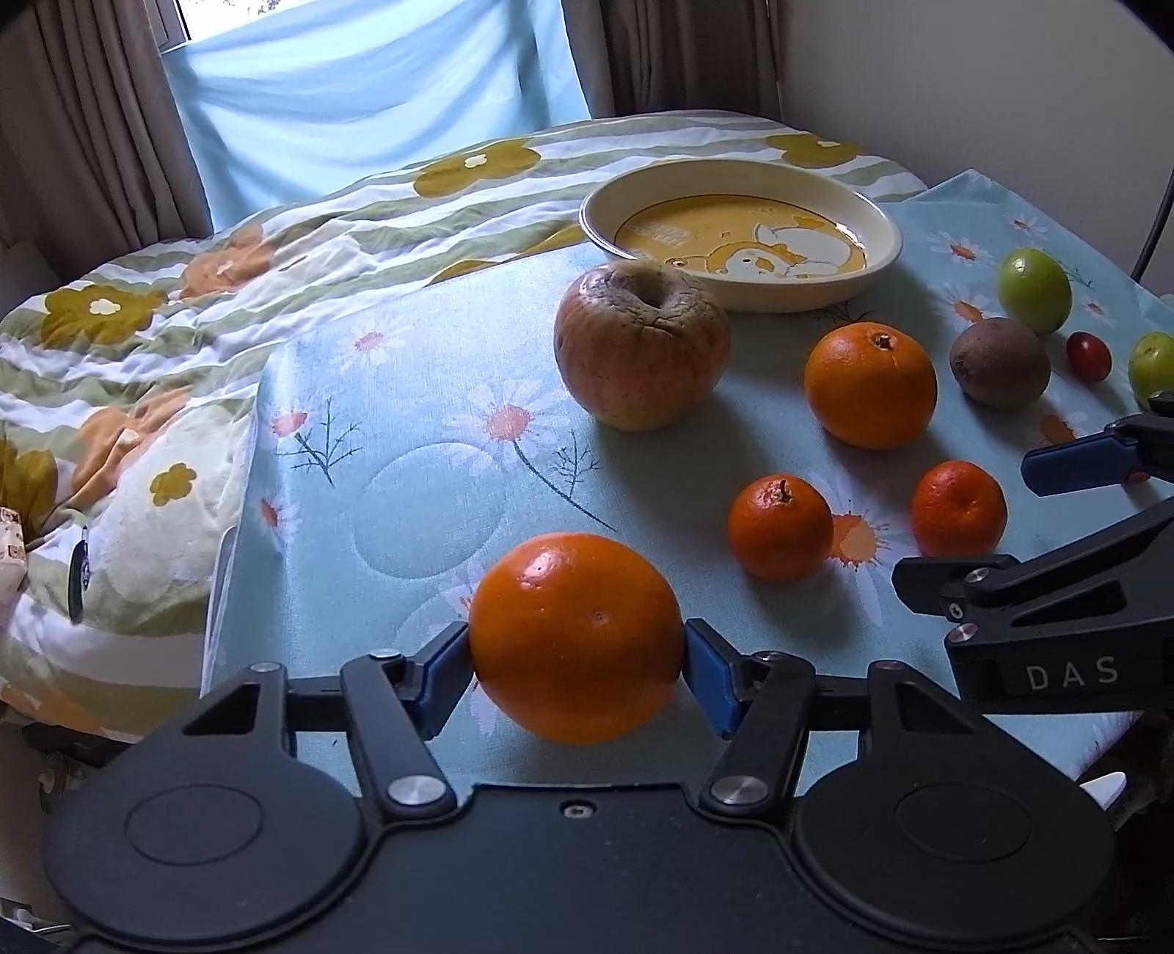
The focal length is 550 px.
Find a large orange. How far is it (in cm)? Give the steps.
Location: (577, 638)
Opposite edges: (469, 639), (682, 639)
Size in the image = 682 − 469 = 213 px
Real size ≈ 5.3 cm
Depth = focal length × real size ÷ size in the image = 550 × 5.3 ÷ 213 = 13.7 cm
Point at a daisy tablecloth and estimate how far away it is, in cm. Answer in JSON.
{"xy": [410, 469], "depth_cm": 23.9}
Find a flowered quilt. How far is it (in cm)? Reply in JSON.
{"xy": [147, 330], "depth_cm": 77.2}
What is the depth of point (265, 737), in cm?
6.8
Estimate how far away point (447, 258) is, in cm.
74.9
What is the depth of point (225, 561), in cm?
17.5
